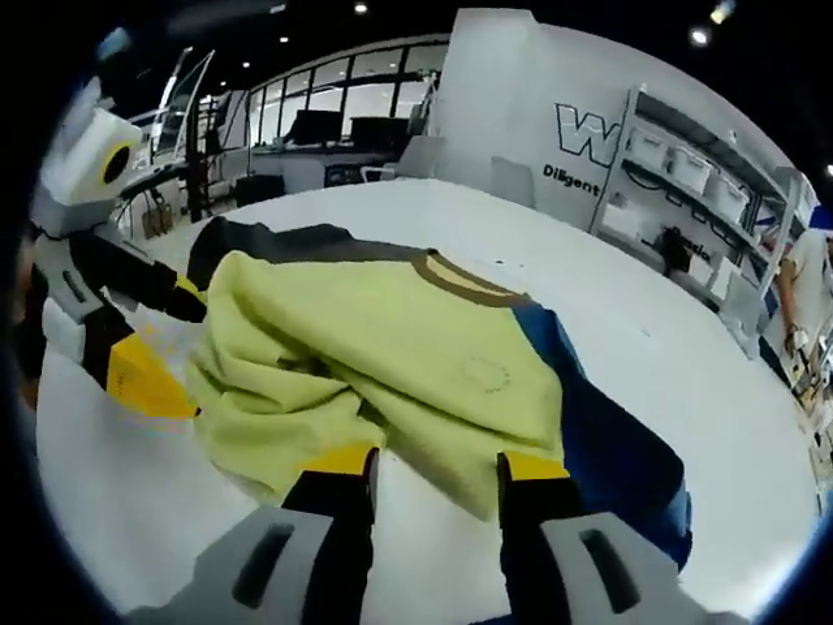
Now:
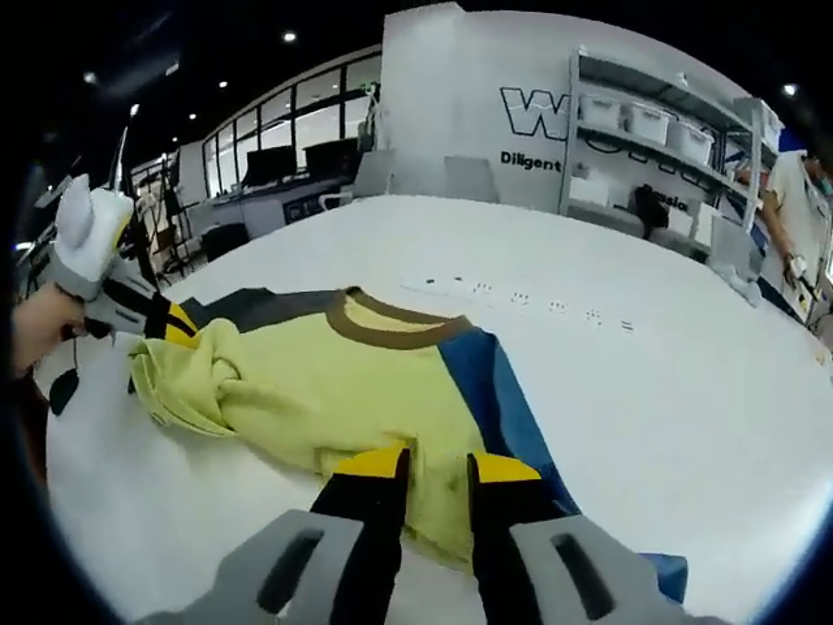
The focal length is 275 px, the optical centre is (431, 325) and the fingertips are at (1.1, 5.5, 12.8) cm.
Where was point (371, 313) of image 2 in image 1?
[451, 272]
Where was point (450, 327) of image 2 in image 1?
[519, 298]
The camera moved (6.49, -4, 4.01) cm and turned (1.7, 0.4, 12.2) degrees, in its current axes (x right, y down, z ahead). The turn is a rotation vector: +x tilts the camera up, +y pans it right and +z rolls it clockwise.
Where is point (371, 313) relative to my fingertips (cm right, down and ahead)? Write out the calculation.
Match in image 1: (451, 272)
Lens distortion: small
With the camera's turn undone = (451, 272) rotated by (-1.7, -0.4, -12.2) degrees = (438, 278)
Disparity in x = 438 - 371 = 67 px
Pixels from centre = 438 - 431 = 7 px
Depth = (focal length * move right - pixels from centre * move ahead) / disparity = (275 * 6.49 - 7 * 4.01) / 67 = (1784.75 - 28.07) / 67 = 1756.68 / 67 = 26.2 cm
Right of the camera = (x - centre x) * depth / focal length = (371 - 431) * 26.2 / 275 = -5.7 cm
Down from the camera = (y - centre y) * depth / focal length = (313 - 325) * 26.2 / 275 = -1.1 cm
From the fingertips = (right, down, depth) - fingertips = (-5.7, -1.1, 26.2) - (1.1, 5.5, 12.8) = (-6.8, -6.6, 13.4) cm
If I closed now, would that point be between the fingertips? no
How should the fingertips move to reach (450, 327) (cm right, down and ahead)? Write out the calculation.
Match in image 1: (519, 298)
Lens distortion: small
With the camera's turn undone = (519, 298) rotated by (-1.7, -0.4, -12.2) degrees = (510, 289)
Disparity in x = 510 - 450 = 60 px
Pixels from centre = 510 - 431 = 79 px
Depth = (focal length * move right - pixels from centre * move ahead) / disparity = (275 * 6.49 - 79 * 4.01) / 60 = (1784.75 - 316.79) / 60 = 1467.96 / 60 = 24.5 cm
Right of the camera = (x - centre x) * depth / focal length = (450 - 431) * 24.5 / 275 = 1.7 cm
Down from the camera = (y - centre y) * depth / focal length = (327 - 325) * 24.5 / 275 = 0.2 cm
From the fingertips = (right, down, depth) - fingertips = (1.7, 0.2, 24.5) - (1.1, 5.5, 12.8) = (0.6, -5.3, 11.7) cm
If I closed now, would that point be between the fingertips? no
